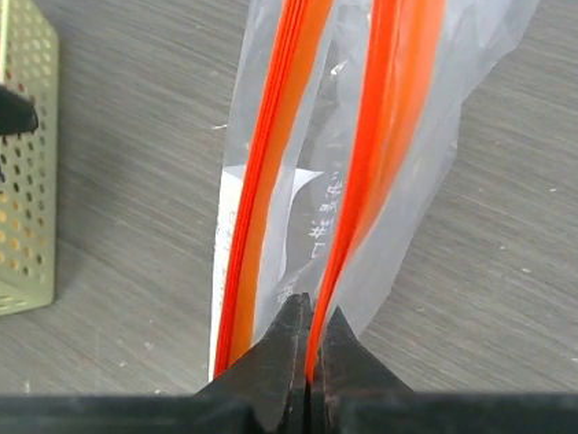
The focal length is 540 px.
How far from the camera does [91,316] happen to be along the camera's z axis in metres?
0.405

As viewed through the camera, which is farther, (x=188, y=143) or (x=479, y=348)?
(x=188, y=143)

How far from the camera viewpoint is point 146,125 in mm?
466

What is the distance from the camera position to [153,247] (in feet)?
1.373

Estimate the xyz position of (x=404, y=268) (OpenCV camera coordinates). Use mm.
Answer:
(81, 36, 372)

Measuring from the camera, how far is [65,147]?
47.4cm

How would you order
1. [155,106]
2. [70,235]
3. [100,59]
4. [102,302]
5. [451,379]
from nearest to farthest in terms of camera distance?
[451,379], [102,302], [70,235], [155,106], [100,59]

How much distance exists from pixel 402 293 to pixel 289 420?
30.4 centimetres

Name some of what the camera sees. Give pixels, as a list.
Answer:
- zipper (402,114)

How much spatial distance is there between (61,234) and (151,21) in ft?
0.707

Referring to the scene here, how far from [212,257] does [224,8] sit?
24.0 cm

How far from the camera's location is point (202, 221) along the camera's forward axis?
0.419 metres

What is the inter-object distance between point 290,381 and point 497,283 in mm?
304

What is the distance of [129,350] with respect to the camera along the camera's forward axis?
389 mm

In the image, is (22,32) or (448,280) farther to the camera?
(22,32)

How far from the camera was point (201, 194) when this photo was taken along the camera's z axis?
0.429m

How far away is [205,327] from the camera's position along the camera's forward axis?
0.385 m

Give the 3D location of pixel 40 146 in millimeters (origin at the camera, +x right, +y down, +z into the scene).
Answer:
(-199, -56, 445)
